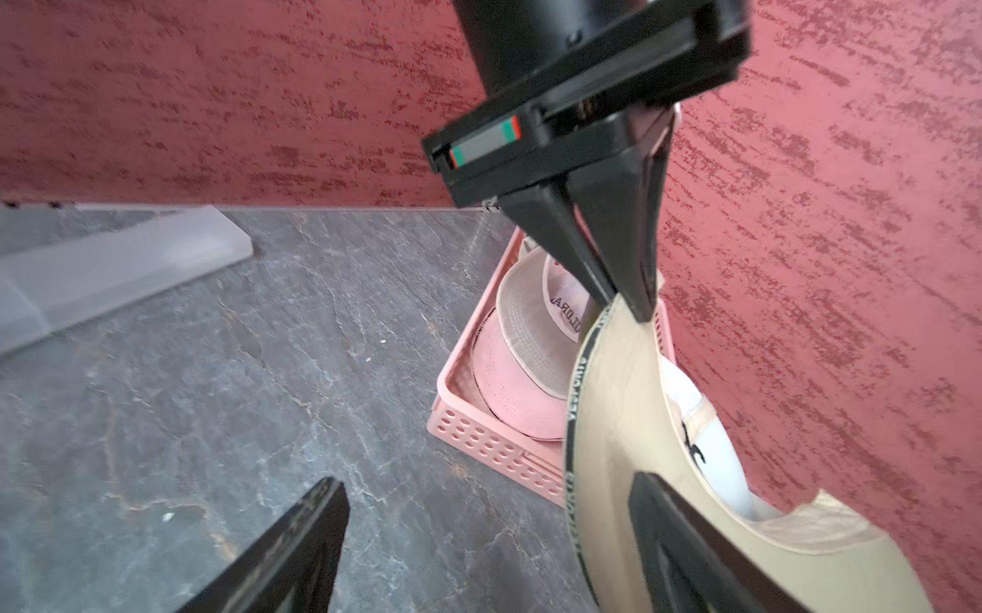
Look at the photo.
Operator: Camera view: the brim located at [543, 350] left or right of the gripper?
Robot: right
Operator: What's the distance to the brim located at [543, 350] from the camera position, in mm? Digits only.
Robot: 416
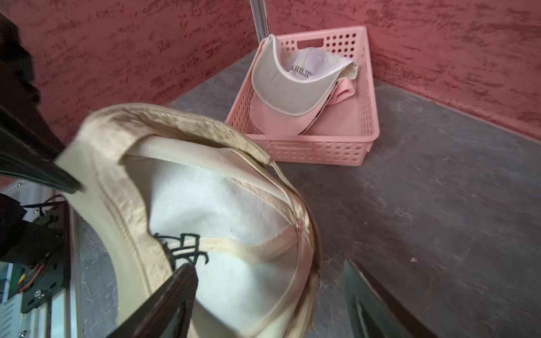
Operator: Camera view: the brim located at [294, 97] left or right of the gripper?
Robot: right
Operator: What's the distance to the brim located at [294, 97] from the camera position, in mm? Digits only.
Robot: 411
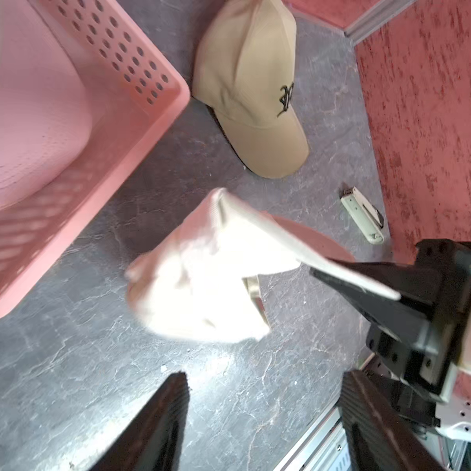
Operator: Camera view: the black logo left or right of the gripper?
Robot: right
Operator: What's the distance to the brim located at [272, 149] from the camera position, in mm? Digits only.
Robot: 434
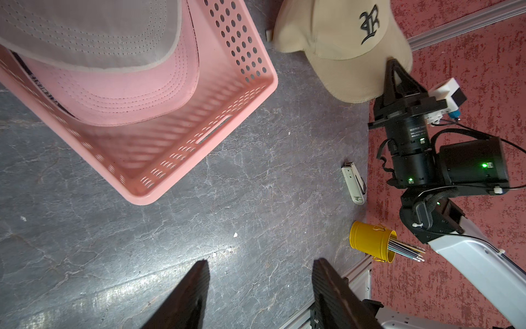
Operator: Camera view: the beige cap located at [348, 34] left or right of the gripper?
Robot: right
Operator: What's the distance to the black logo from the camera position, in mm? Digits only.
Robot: 295
